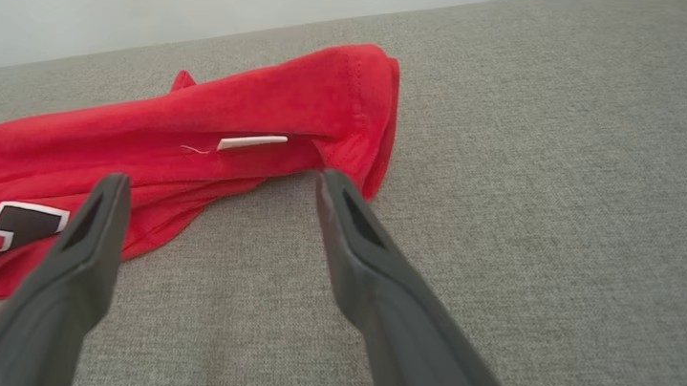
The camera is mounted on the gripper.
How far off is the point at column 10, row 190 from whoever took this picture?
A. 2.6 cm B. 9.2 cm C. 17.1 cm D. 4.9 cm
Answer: C
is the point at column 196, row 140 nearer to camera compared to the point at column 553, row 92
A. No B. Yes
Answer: B
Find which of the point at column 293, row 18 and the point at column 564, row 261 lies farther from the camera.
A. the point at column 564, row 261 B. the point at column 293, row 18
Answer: B
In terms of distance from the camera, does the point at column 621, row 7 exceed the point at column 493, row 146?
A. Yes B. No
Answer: A
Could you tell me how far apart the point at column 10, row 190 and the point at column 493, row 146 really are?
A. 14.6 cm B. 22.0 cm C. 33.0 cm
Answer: B
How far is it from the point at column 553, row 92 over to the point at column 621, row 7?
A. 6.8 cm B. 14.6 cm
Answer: B
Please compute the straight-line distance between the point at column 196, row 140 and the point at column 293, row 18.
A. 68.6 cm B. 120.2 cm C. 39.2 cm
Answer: C
